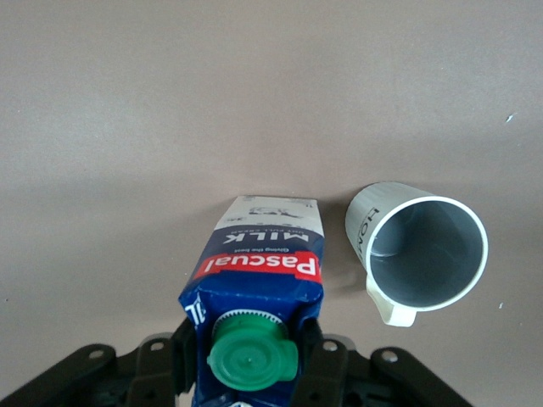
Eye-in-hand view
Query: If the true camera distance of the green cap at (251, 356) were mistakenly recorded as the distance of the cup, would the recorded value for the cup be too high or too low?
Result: too low
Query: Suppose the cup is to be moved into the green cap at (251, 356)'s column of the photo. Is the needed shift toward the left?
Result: yes
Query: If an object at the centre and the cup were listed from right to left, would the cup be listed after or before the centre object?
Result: before
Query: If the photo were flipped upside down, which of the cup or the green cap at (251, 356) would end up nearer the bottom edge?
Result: the cup
